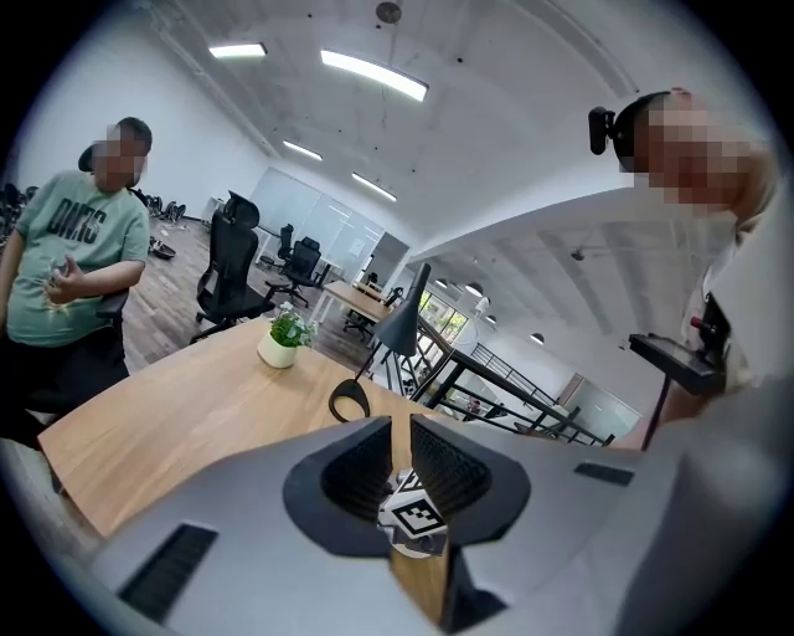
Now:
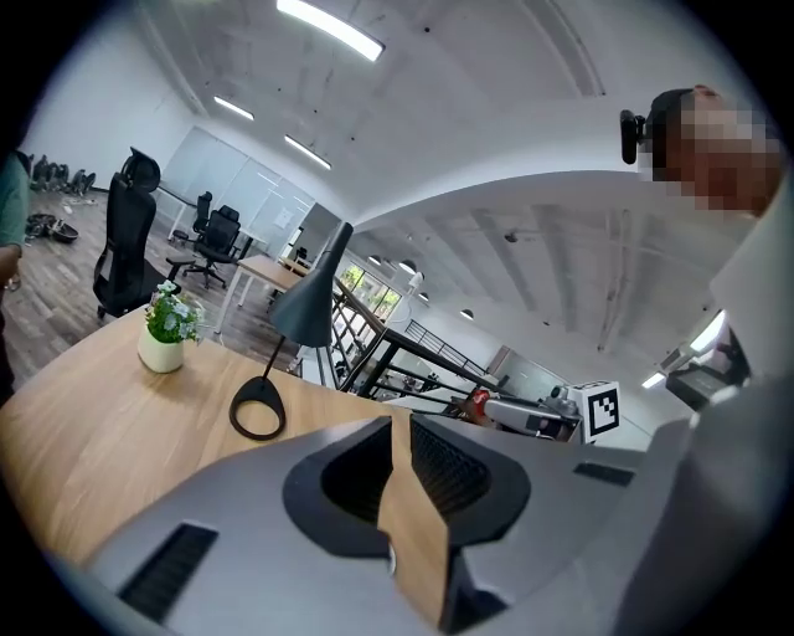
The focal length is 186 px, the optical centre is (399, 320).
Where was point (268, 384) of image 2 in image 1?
[357, 386]
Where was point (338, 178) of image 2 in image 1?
[404, 208]
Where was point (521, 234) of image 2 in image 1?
[588, 250]
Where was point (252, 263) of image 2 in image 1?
[334, 287]
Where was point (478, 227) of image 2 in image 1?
[544, 246]
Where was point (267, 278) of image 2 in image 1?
[346, 300]
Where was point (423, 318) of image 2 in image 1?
[490, 342]
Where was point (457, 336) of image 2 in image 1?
[526, 362]
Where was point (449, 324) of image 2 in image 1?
[518, 349]
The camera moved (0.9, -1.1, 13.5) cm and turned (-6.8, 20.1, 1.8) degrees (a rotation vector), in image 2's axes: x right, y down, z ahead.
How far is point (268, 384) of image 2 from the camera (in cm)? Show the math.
In image 1: (357, 386)
Lens distortion: too large to triangulate
Depth by eye: about 47.4 cm
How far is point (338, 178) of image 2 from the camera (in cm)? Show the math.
In image 1: (404, 208)
Lens distortion: too large to triangulate
Depth by eye: about 416.0 cm
